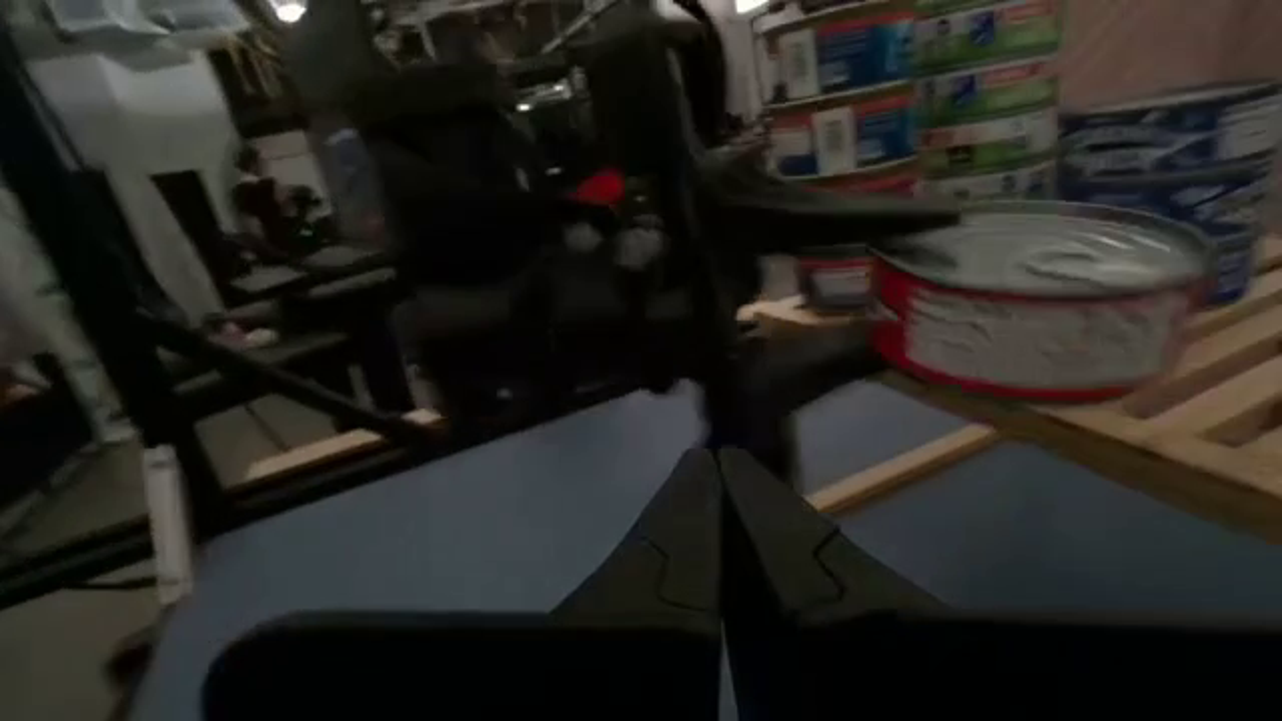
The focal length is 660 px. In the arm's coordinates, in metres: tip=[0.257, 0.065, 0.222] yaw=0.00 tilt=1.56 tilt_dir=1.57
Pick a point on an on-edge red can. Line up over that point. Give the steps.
On-edge red can: pixel (1038, 297)
Going straight down, the gripper lands: below the image
Offset right in the image ≈ 0.095 m
Offset up in the image ≈ 0.075 m
Image right, in the arm's axes = (cos(yaw), sin(yaw)) = (cos(0.00), sin(0.00)) = (1.000, 0.000)
Image up, in the arm's axes = (-sin(yaw), cos(yaw)) = (0.000, 1.000)
Move = offset right × image right + offset up × image up = 0.095 × (1.000, 0.000) + 0.075 × (0.000, 1.000) = (0.095, 0.075) m
Goal = tip + move = (0.257, 0.065) + (0.095, 0.075) = (0.352, 0.140) m
Length of the move = √(0.095² + 0.075²) = 0.121 m
Lined up before moving (within 0.02 m)? 0.121 ≥ 0.02, so no
